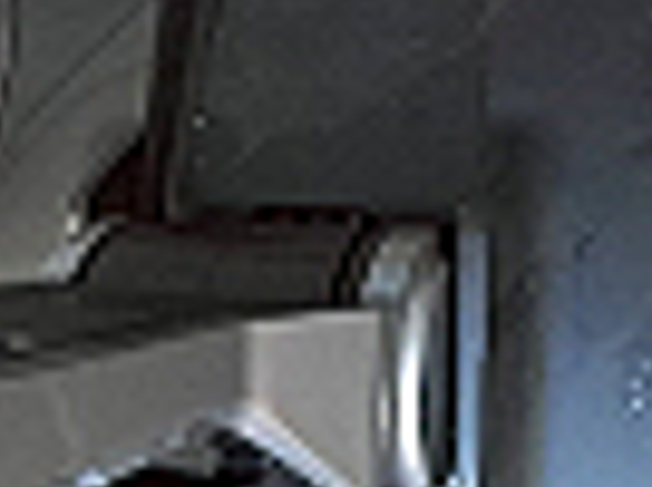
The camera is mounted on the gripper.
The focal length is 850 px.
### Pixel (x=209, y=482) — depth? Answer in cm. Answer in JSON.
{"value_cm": 28}

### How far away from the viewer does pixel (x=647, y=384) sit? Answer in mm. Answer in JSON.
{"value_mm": 375}

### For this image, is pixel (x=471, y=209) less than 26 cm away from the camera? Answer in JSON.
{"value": false}

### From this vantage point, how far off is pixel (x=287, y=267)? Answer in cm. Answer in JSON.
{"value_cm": 36}

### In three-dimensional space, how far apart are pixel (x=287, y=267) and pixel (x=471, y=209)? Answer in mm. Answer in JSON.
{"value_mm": 86}

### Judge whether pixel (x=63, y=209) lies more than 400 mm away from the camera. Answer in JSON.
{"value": true}

